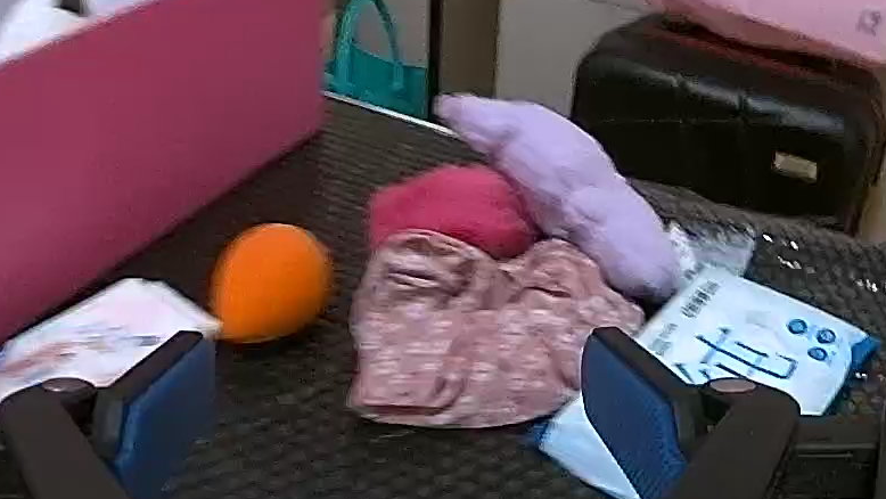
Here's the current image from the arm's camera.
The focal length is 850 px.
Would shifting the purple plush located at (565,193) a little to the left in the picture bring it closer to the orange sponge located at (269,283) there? yes
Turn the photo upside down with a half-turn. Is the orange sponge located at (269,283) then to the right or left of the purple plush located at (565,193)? right
